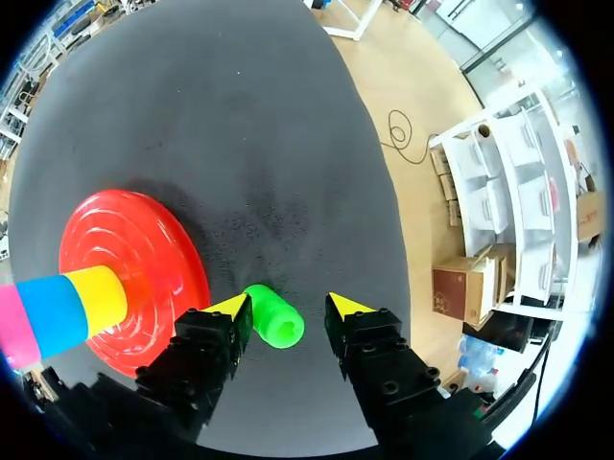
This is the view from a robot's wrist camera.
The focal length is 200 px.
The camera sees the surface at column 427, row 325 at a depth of 103.7 cm.
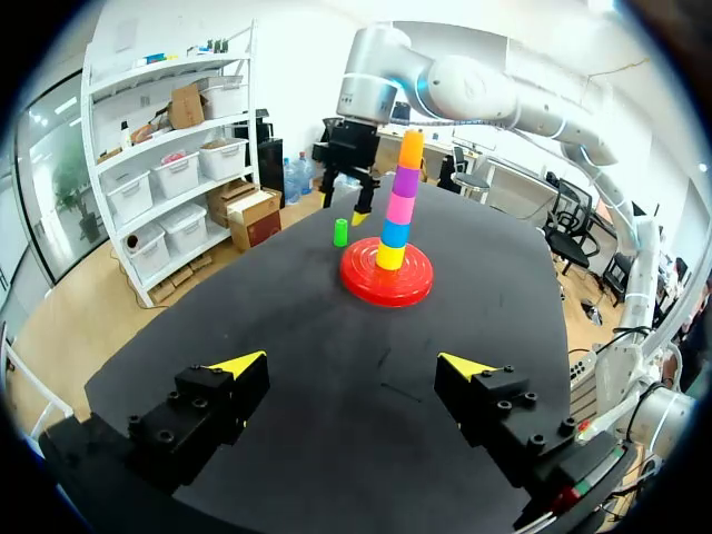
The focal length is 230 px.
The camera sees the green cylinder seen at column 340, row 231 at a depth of 48.5 cm.
